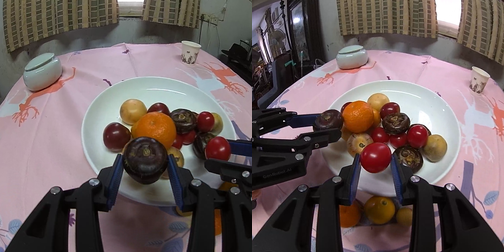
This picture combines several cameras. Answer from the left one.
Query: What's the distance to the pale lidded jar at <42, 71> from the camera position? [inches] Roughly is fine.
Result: 11 in
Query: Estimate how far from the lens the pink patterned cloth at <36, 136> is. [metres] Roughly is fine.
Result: 0.19 m
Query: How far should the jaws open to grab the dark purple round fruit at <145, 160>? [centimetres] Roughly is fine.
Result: 4 cm
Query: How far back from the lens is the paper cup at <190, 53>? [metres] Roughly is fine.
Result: 0.40 m
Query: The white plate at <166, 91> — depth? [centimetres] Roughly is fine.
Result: 29 cm
